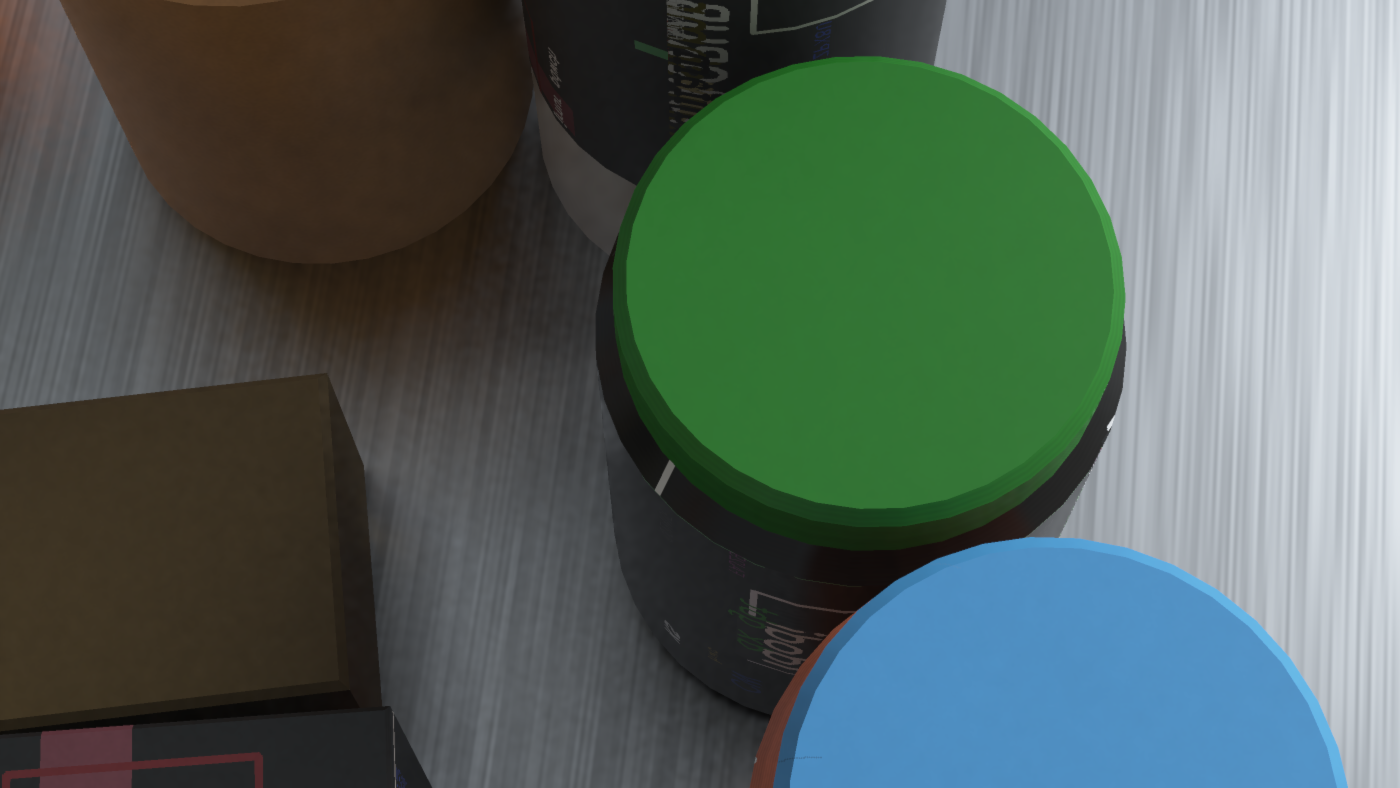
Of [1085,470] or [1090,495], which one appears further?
[1090,495]

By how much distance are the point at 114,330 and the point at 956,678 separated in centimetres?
21.8

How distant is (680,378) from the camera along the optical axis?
33.2cm

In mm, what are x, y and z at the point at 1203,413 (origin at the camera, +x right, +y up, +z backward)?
(96, -4, -452)

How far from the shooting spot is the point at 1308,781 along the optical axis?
298 millimetres

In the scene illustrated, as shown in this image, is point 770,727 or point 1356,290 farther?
point 1356,290

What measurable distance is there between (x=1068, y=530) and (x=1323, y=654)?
5.1 centimetres

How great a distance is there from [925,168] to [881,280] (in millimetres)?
19

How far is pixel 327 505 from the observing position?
15.43 inches

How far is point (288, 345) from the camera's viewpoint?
0.46 m

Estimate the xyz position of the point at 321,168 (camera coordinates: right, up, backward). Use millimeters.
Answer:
(-68, 40, -425)

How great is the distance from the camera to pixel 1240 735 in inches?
11.83

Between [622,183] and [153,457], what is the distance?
97mm

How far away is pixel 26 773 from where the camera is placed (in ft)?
1.17

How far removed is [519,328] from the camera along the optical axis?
18.03 inches

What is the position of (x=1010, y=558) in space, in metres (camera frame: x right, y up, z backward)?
(0.040, -0.021, -0.309)

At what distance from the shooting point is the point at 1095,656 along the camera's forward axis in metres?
0.30

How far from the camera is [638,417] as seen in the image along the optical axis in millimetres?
347

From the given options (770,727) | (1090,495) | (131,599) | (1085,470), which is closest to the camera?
(770,727)

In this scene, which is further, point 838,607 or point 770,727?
point 838,607

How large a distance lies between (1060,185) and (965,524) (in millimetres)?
51

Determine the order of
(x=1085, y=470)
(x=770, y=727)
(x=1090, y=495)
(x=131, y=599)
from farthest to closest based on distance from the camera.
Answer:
(x=1090, y=495) → (x=131, y=599) → (x=1085, y=470) → (x=770, y=727)

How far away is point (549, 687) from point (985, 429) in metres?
0.13
